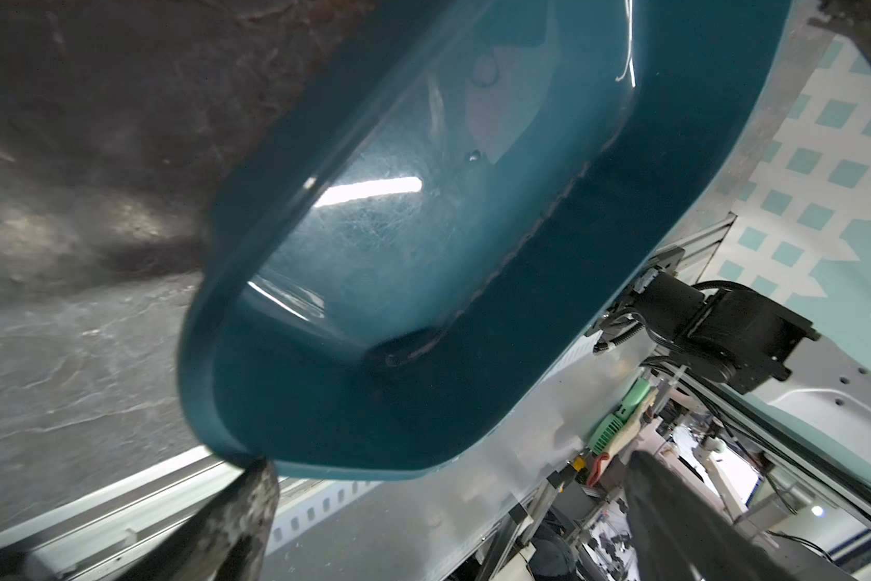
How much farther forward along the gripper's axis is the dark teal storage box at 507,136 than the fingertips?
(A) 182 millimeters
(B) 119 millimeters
B
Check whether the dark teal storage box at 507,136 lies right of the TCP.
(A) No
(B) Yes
B
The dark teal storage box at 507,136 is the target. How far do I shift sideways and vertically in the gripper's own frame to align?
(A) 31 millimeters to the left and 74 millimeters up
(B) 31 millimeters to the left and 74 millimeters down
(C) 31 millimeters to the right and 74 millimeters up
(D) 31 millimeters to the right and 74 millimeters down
C
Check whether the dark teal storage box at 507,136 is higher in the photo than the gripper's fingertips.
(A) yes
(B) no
A
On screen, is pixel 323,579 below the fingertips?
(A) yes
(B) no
A
